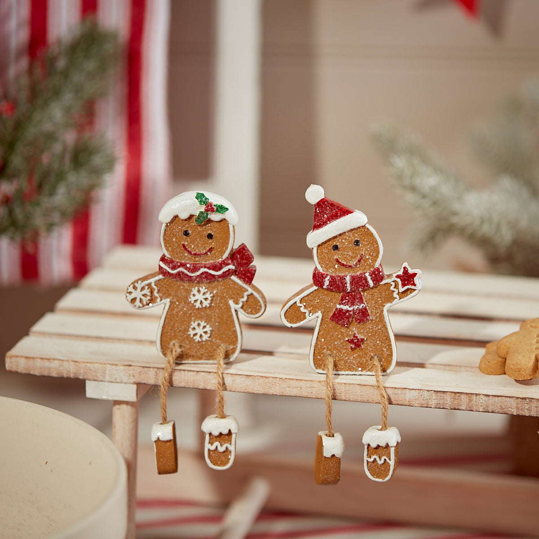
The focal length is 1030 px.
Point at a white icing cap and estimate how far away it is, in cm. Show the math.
Pixel: (195, 206)
Edges: (162, 206), (234, 208)
Span in pixels = √((234 - 162)² + (208 - 206)²) = 72 px
True span ≈ 3.4 cm
Depth = focal length · true span / span in pixels = 1030 · 3.4 / 72 = 48.6 cm
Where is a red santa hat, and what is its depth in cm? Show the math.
Pixel: (329, 217)
Edges: (305, 197), (362, 226)
Span in pixels = √((362 - 305)² + (226 - 197)²) = 64 px
True span ≈ 3.0 cm
Depth = focal length · true span / span in pixels = 1030 · 3.0 / 64 = 48.3 cm
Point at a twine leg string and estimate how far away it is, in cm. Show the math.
Pixel: (329, 391)
Edges: (329, 353), (329, 436)
Span in pixels = 436 - 353 = 83 px
True span ≈ 3.9 cm
Depth = focal length · true span / span in pixels = 1030 · 3.9 / 83 = 48.4 cm
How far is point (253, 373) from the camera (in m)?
0.497
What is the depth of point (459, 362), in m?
0.522
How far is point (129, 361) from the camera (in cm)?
50.9
